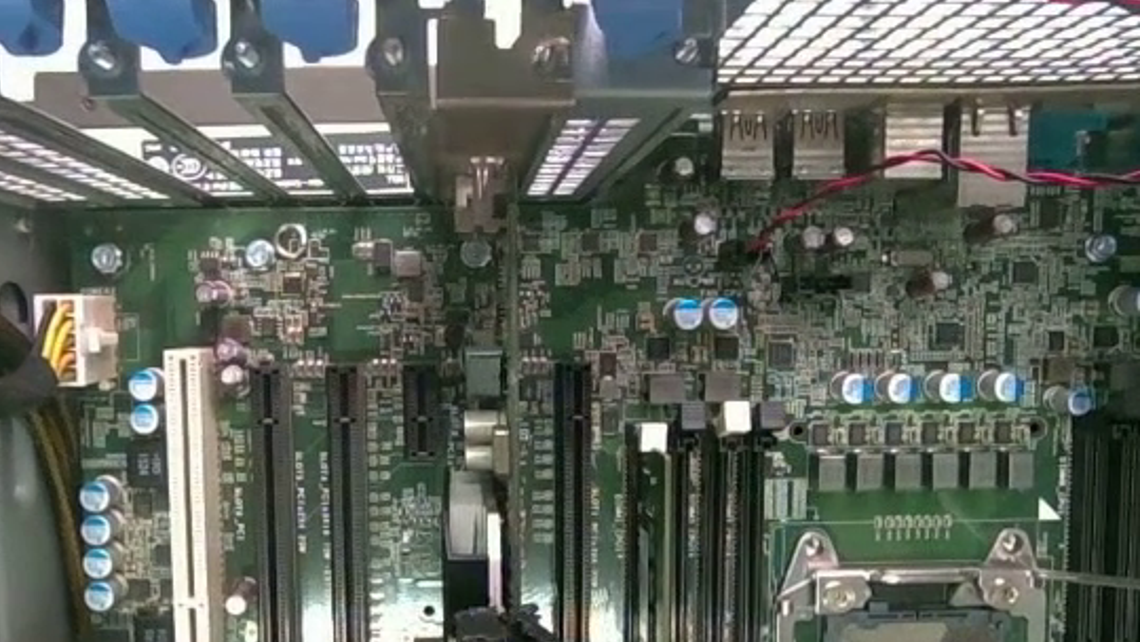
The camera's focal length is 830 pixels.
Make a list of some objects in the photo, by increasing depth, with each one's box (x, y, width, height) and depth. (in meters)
1. blue capacitor: [707, 298, 34, 34]; 0.219 m
2. blue capacitor: [665, 298, 40, 34]; 0.220 m
3. black expansion slot: [401, 365, 40, 97]; 0.225 m

